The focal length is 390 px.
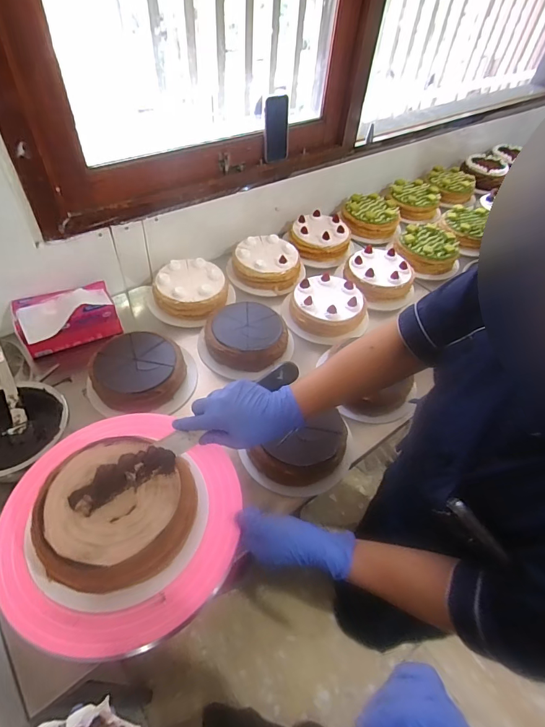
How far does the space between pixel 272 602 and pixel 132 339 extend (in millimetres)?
917

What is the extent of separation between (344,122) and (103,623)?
4.025ft

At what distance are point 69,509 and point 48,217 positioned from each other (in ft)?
1.909

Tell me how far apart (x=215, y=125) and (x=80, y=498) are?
0.958 meters

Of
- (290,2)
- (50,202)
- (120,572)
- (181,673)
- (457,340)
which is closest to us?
(120,572)

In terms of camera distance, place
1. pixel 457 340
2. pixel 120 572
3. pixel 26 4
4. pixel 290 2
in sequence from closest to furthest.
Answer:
pixel 120 572
pixel 457 340
pixel 26 4
pixel 290 2

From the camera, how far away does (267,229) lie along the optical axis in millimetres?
1133

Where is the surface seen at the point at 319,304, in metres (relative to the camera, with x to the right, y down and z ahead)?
(0.109, -0.134, 0.900)

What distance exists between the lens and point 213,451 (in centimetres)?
55.4

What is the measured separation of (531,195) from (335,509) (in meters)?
1.216

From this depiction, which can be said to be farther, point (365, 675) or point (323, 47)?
point (365, 675)

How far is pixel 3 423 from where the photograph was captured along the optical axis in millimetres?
654

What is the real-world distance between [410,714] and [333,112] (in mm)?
1213

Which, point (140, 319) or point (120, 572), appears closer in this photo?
point (120, 572)

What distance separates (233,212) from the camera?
1071mm

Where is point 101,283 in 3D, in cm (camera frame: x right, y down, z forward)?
(-37.2, -17.5, 85.4)

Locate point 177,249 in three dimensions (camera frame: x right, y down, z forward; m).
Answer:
(-0.246, -0.296, 1.015)

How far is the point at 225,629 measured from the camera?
1143 millimetres

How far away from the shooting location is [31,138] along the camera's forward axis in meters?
0.670

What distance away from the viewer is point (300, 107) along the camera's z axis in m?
0.991

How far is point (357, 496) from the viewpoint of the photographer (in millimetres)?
1422

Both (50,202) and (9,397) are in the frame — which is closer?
(9,397)

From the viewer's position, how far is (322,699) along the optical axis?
106.8 cm
